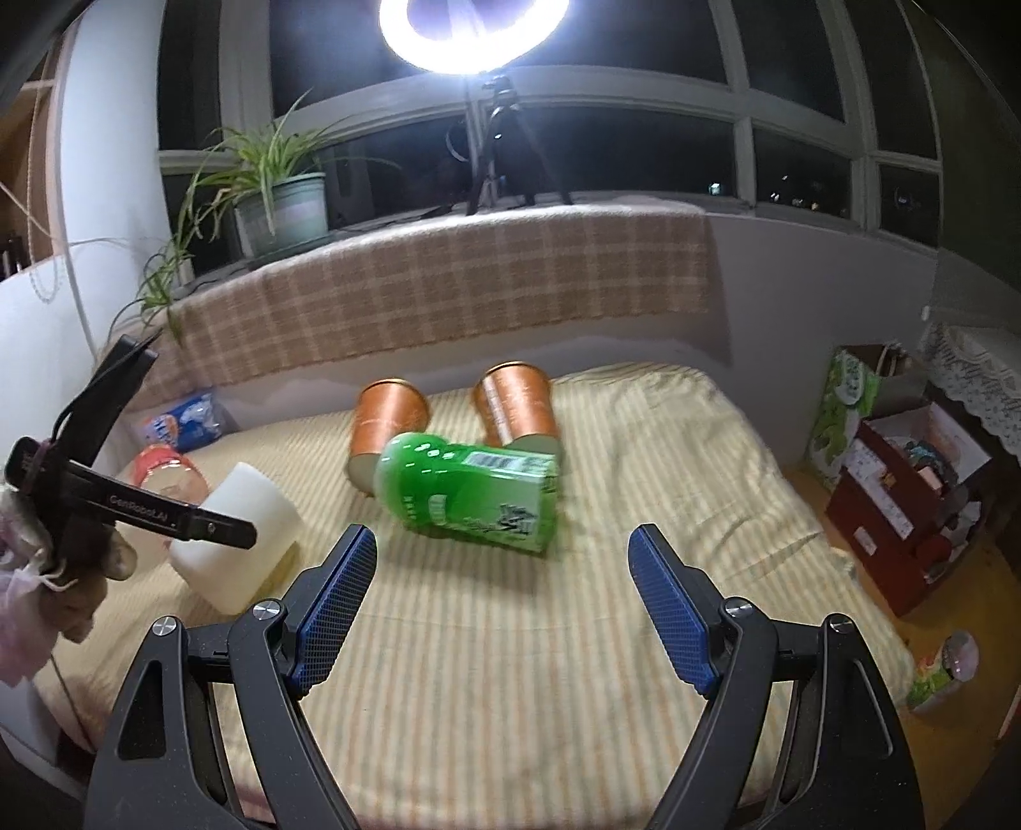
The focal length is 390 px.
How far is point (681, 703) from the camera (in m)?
0.144
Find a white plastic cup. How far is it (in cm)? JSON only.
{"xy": [224, 574], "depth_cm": 19.4}
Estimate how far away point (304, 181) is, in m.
0.418
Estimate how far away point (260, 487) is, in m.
0.240
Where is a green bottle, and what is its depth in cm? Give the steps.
Location: (491, 494)
Endpoints: (459, 530), (474, 446)
Size in pixels = √((474 − 459)² + (530 − 446)²) = 85 px
Real size ≈ 5.5 cm
Distance from the camera = focal length × real size ÷ size in pixels = 390 × 5.5 ÷ 85 = 25.2 cm
